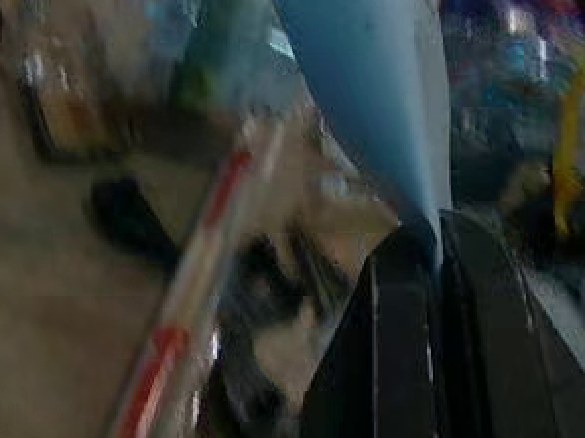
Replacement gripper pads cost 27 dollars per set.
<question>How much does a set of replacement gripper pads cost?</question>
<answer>A set of replacement gripper pads costs 27 dollars.</answer>
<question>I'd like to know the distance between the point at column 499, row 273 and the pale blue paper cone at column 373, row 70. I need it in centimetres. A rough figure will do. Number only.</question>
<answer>3</answer>
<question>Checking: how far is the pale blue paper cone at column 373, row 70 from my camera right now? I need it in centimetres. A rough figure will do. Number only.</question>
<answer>11</answer>
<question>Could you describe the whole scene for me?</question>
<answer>Dark gripper fingers reach in from the bottom right and pinch something smooth and pale blue. Behind them is a blurred, cluttered area with a brownish surface, a long red-and-white striped bar and several dark shapes. Patches of yellow, purple and other colours show near the right side.</answer>
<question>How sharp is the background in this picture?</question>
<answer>Very blurry, with motion blur</answer>
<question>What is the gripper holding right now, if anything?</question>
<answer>A smooth, pale blue sheet-like item</answer>
